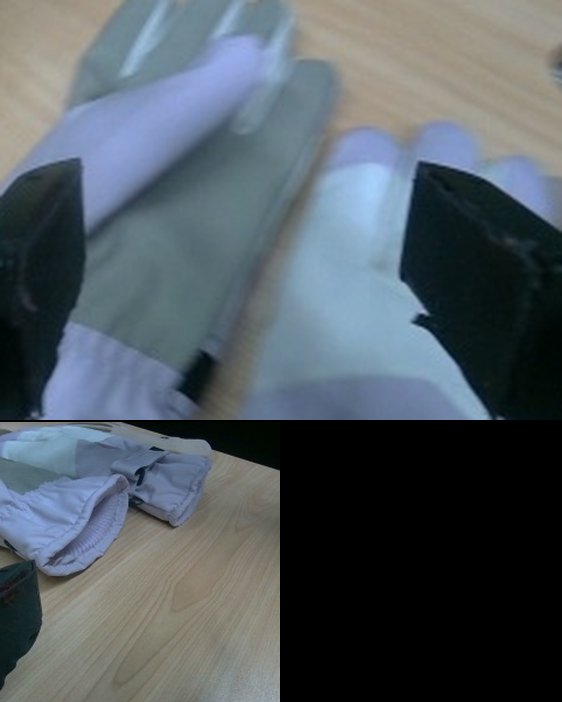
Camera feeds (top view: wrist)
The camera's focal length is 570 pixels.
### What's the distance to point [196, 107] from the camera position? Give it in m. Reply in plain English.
Point [196, 107] has a depth from the camera of 0.196 m.

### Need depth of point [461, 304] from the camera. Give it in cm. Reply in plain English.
The distance from the camera to point [461, 304] is 8.9 cm.

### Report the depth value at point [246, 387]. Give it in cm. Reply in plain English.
Point [246, 387] is at a depth of 20.9 cm.

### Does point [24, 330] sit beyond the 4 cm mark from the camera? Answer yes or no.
yes

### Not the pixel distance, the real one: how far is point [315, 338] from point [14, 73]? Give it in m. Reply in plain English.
The Euclidean distance from point [315, 338] to point [14, 73] measures 0.191 m.

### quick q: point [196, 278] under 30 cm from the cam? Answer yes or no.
yes

